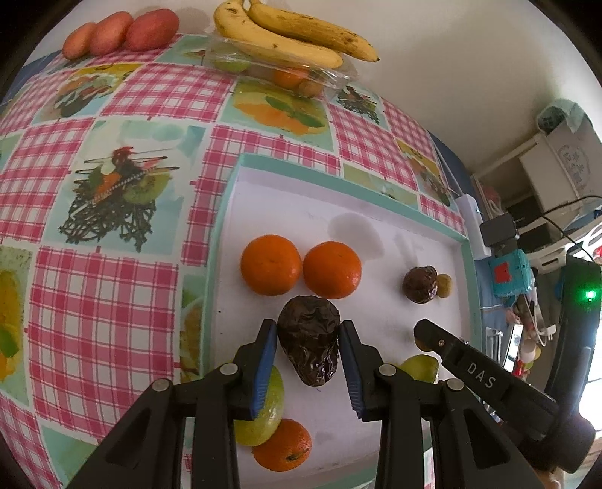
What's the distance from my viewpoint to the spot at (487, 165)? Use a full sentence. The spot at (487, 165) lies at roughly 46.4 cm from the camera.
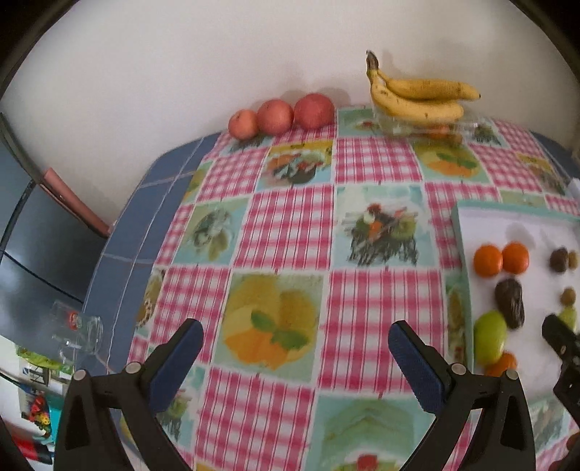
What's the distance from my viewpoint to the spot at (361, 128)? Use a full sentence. The spot at (361, 128) lies at roughly 34.7 cm from the camera.
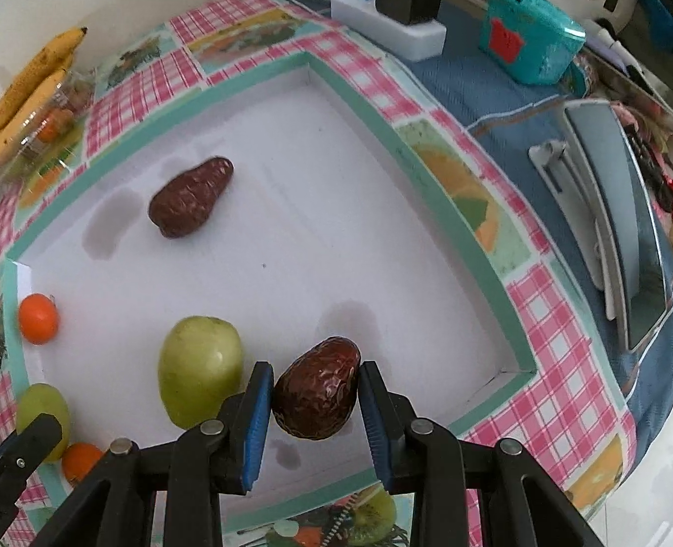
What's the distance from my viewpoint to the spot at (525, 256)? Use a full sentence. The spot at (525, 256) lies at roughly 15.3 cm from the camera.
